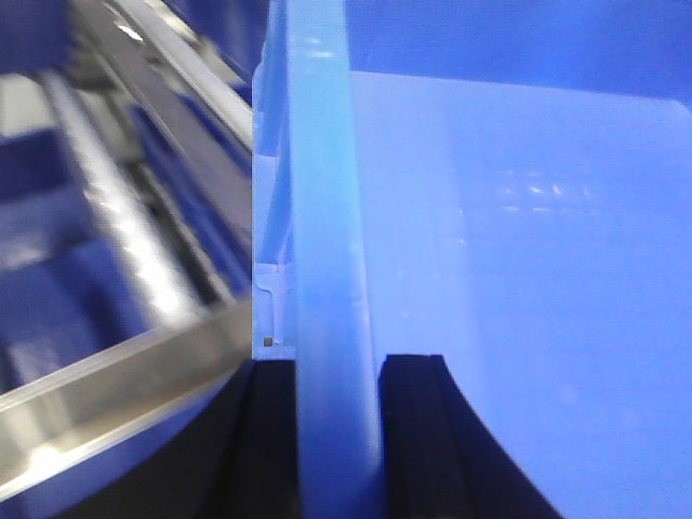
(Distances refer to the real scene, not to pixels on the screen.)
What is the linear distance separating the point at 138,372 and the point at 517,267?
259 mm

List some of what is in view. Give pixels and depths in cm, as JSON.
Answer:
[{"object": "blue bin", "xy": [518, 270], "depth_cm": 29.8}]

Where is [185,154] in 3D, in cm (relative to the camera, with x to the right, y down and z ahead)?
(-14.3, -7.8, 51.8)

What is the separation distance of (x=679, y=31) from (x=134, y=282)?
17.13 inches

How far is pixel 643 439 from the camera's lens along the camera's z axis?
27.1 cm

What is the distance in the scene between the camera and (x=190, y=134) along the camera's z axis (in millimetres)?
539

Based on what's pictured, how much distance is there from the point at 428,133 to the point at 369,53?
0.194 ft

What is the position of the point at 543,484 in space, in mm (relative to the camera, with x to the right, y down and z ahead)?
(98, 116, 250)

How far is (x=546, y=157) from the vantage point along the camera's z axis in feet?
1.086

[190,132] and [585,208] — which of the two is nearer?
[585,208]

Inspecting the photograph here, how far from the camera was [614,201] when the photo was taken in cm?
33.0

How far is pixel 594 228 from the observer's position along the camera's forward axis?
319mm

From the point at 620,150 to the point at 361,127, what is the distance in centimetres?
17.0

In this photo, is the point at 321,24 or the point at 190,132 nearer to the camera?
the point at 321,24

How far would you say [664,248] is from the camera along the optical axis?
32.2cm

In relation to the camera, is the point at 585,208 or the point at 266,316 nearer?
the point at 266,316

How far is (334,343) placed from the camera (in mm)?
94

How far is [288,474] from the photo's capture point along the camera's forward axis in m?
0.079
